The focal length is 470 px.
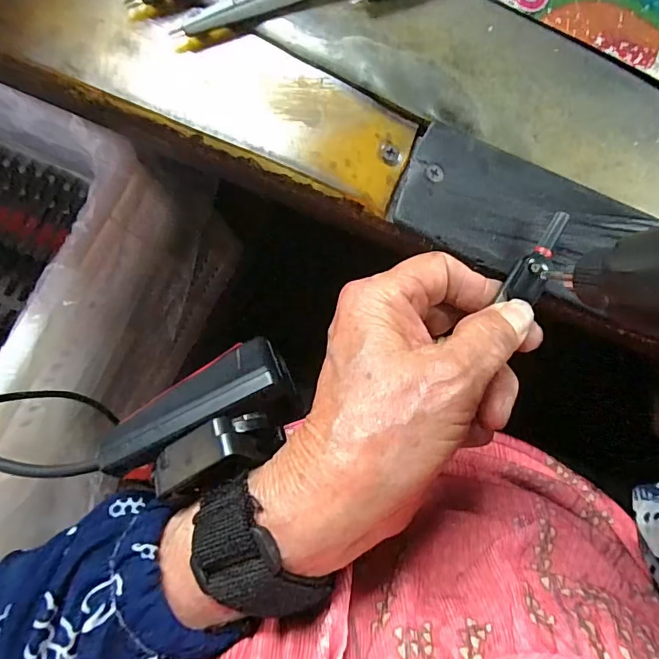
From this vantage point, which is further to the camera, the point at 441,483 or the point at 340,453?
the point at 441,483

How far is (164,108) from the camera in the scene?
0.193 metres

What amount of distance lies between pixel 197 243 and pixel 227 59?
0.763 ft

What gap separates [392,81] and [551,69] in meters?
0.079

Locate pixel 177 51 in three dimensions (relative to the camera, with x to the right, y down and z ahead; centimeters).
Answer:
(-6.4, -12.0, 20.0)

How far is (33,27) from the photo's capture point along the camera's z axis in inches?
7.76

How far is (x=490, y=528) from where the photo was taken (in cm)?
22.5

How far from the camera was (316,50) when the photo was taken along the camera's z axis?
7.74 inches

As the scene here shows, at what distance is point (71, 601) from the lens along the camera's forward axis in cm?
15.8

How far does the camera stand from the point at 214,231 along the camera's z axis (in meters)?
0.427

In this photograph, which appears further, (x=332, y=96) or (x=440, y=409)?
(x=332, y=96)

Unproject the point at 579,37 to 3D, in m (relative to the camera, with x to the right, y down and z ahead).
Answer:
(0.119, -0.138, 0.205)

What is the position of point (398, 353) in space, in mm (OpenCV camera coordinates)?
(24, 8, 157)

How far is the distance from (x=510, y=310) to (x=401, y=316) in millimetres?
47

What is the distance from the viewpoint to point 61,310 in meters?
0.318

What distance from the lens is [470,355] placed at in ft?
0.519

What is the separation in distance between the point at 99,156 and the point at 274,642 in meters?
0.300

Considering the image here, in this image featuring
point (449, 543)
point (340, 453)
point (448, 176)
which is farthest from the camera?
point (449, 543)

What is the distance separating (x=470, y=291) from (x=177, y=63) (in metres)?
0.158

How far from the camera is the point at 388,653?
161 mm

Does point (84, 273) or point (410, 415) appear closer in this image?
point (410, 415)

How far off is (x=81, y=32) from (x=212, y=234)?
0.232 m

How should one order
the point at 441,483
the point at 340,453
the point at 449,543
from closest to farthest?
the point at 340,453
the point at 449,543
the point at 441,483
